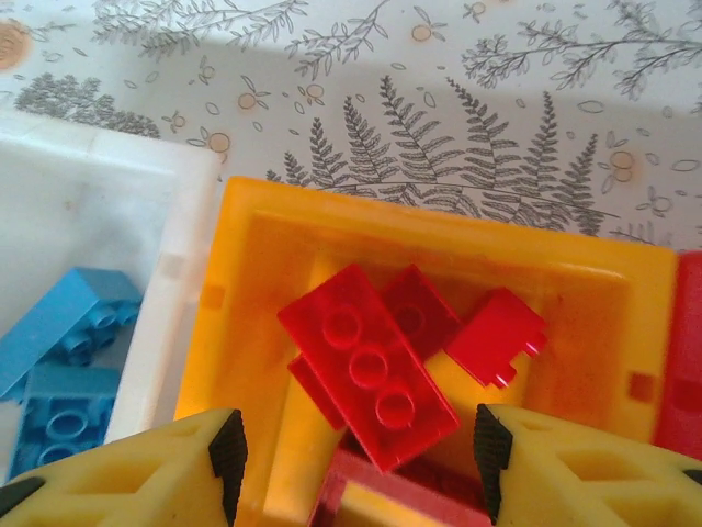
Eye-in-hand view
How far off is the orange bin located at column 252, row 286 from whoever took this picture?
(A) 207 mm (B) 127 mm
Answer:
(B)
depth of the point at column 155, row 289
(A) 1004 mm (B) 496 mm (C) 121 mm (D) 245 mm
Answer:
(C)
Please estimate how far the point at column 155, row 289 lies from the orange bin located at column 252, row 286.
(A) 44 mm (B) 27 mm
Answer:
(B)
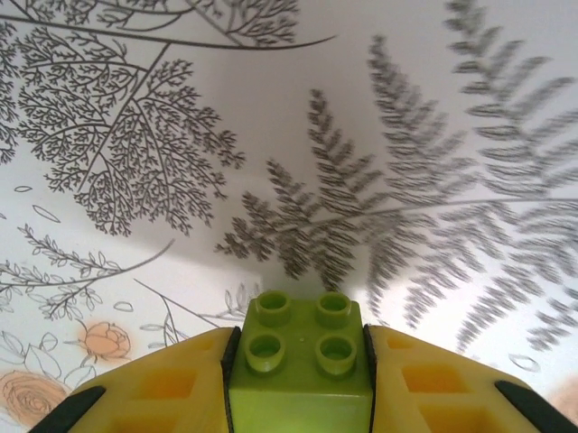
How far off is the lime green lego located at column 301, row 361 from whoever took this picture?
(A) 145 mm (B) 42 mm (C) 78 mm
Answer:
(C)
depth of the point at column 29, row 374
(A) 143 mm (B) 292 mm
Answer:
(A)
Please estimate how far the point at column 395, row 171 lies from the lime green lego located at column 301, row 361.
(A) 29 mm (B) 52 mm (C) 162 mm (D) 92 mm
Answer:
(B)
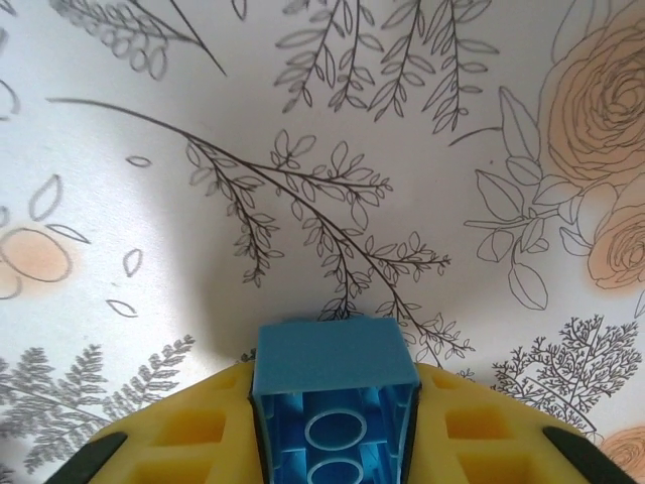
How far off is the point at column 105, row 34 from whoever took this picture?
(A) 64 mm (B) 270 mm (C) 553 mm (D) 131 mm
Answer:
(A)
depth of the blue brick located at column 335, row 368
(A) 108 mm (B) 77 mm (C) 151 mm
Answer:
(B)
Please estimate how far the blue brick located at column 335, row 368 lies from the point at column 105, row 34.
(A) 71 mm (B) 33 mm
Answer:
(A)
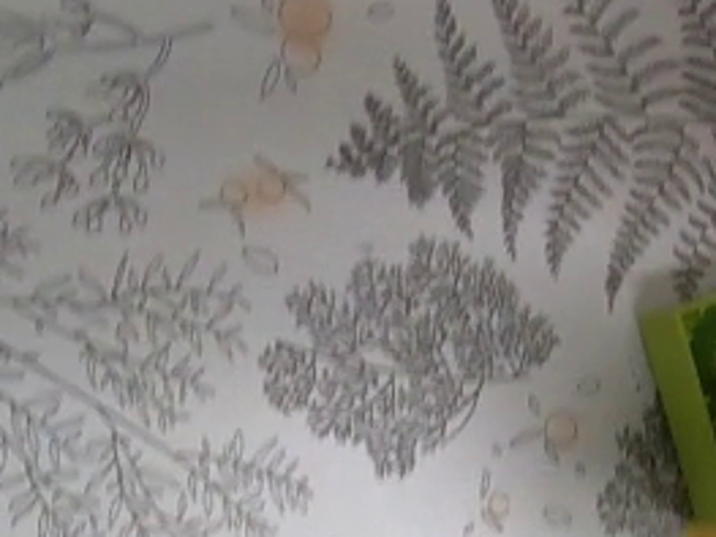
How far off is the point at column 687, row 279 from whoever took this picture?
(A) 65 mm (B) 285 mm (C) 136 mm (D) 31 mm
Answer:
(B)
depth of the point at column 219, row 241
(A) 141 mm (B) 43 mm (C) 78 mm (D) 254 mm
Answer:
(D)
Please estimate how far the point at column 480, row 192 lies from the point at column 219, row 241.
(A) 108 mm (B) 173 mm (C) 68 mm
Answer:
(C)
